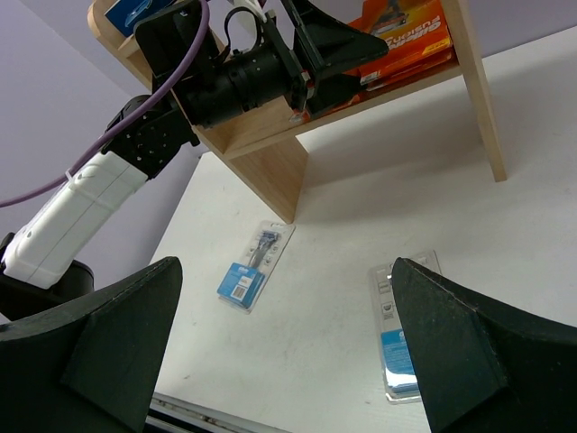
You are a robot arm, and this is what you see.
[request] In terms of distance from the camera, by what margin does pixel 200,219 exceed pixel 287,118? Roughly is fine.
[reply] ~0.40 m
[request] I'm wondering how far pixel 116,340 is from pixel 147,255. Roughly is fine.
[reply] ~0.99 m
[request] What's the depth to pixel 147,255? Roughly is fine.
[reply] ~1.02 m
